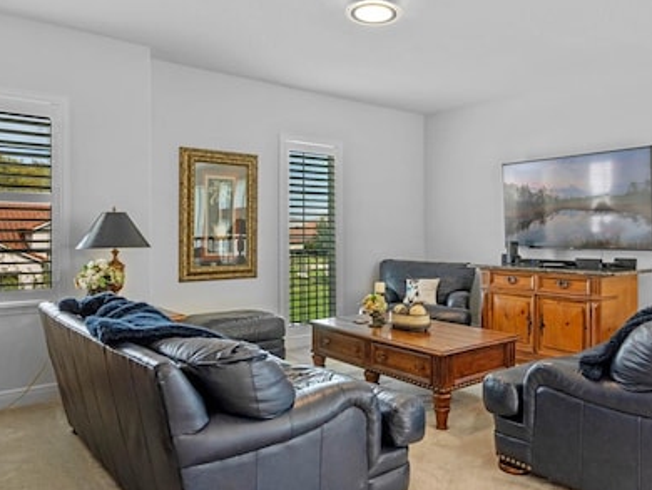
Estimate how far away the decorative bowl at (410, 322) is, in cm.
419.9
